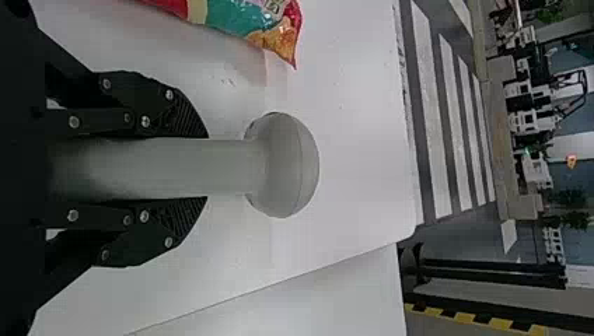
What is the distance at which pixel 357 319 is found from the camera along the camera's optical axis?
16.78 inches

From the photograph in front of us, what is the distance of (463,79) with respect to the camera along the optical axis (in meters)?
4.532

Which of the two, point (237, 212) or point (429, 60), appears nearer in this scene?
point (237, 212)

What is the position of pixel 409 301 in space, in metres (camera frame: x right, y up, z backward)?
(0.481, -0.603, -1.349)

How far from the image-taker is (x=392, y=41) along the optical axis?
543 millimetres

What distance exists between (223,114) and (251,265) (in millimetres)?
125

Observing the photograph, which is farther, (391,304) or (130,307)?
(391,304)

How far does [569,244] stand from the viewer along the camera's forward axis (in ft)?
37.512

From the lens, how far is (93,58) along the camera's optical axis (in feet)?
0.588

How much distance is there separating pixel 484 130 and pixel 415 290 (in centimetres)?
423.0

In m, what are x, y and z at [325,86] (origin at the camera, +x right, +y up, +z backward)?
(0.028, 0.095, -0.360)

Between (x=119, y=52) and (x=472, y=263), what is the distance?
2603mm

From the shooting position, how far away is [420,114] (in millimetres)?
2912

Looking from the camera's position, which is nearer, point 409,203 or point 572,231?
point 409,203

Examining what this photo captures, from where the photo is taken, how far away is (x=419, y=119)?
2870 mm

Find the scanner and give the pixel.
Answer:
(283,164)

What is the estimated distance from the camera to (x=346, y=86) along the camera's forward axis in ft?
1.299

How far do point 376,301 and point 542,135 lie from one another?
10.272m
